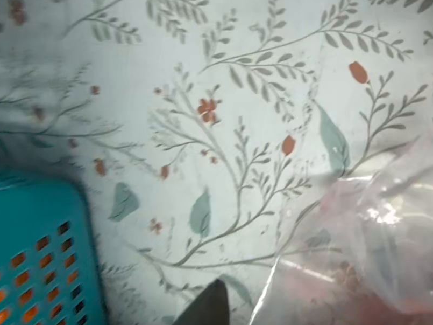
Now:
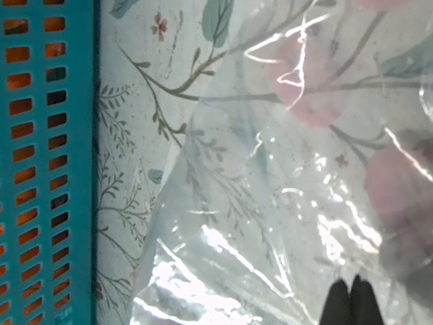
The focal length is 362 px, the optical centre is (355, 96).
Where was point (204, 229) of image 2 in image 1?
out of view
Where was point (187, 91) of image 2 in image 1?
[186, 264]
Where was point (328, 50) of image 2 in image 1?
[275, 236]
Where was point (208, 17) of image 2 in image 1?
[194, 220]
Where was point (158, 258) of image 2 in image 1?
out of view
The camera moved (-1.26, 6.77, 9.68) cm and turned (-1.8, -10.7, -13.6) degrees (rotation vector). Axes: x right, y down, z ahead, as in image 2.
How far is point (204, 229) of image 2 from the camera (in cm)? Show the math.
In image 1: out of view, so can't triangulate
Estimated depth ≈ 15.1 cm
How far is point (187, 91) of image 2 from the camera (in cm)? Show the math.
In image 1: (186, 264)
Lens distortion: small, but non-square pixels can throw off triangulation
Estimated depth ≈ 14.3 cm
